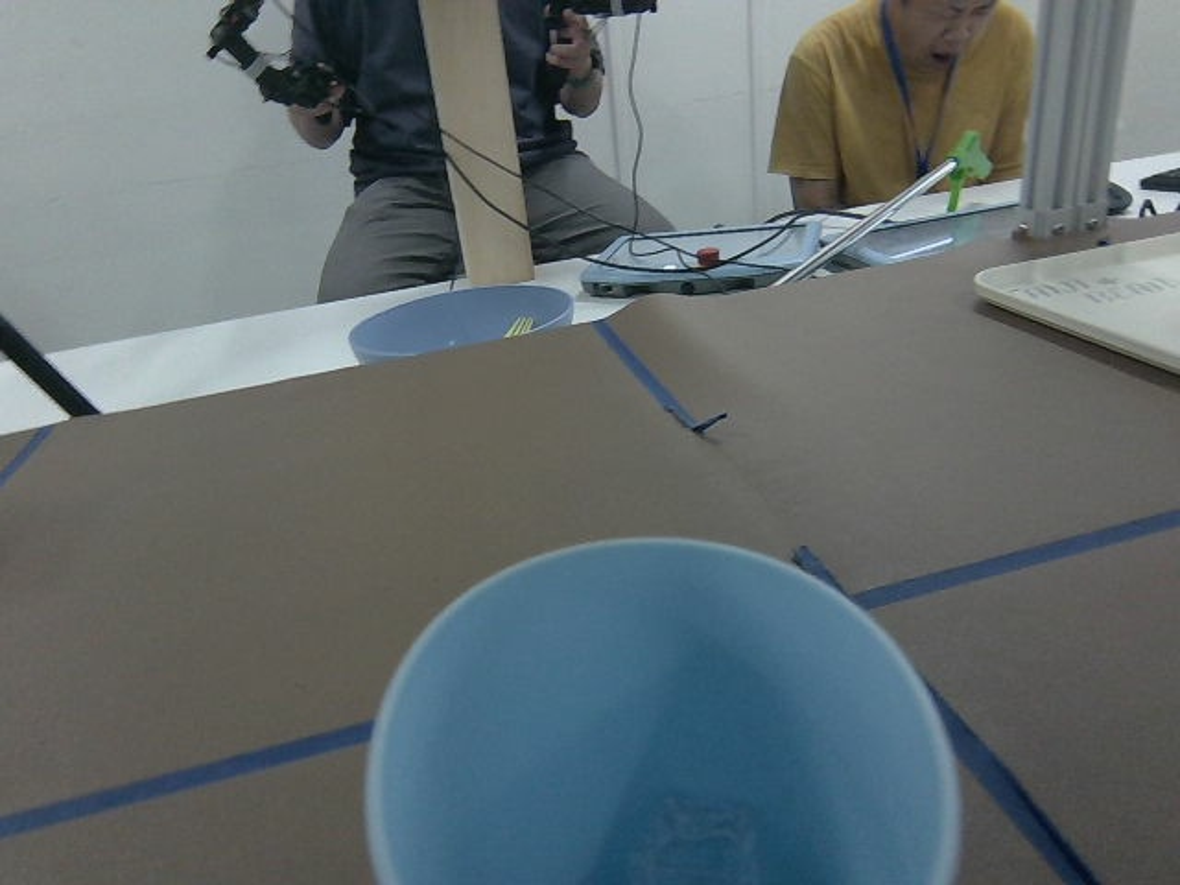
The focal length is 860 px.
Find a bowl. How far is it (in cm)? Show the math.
Position in the image: (456, 318)
Edge pixels: (348, 339), (571, 295)
Apparent size = sqrt((571 - 348)**2 + (339 - 295)**2) = 227 px
True size ~ 19.8 cm
Depth = focal length * true size / apparent size = 860 * 19.8 / 227 = 75.0 cm
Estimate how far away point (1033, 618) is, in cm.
29.2
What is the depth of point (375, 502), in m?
0.436
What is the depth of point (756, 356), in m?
0.551
